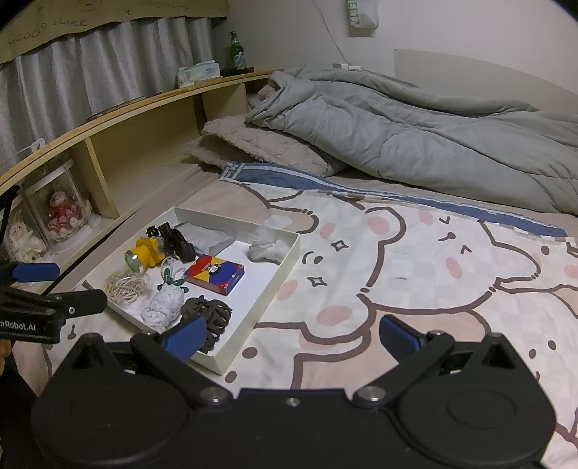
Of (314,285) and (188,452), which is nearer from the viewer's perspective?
(188,452)

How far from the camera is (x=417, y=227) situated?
48.9 cm

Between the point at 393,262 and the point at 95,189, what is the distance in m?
0.775

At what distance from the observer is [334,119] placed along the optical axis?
0.699 meters

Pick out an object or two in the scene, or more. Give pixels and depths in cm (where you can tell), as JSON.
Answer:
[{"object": "grey duvet", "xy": [415, 126], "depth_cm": 70.8}, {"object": "white shallow box", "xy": [285, 259], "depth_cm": 43.0}, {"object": "red-blue card box", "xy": [214, 274], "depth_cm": 43.4}, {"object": "yellow headlamp", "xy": [142, 256], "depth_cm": 44.6}, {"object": "lace roll", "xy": [162, 306]}, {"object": "clear case", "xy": [59, 213]}]

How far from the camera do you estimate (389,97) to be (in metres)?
0.811

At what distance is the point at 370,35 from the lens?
0.878 metres

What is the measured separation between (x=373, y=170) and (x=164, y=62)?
101.3cm

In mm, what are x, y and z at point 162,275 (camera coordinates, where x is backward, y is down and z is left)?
(-460, 45, 248)

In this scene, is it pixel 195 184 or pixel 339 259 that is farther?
pixel 195 184

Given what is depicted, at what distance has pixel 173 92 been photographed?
68.1cm

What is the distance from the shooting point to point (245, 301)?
0.413m

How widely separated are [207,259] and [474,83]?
3.935ft

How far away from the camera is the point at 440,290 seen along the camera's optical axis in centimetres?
38.1

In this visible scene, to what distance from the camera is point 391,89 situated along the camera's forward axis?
31.27 inches

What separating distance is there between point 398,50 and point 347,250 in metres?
1.017

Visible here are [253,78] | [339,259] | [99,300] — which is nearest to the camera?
[99,300]

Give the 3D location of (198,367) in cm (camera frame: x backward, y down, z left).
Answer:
(-32.0, 15.5, 12.9)
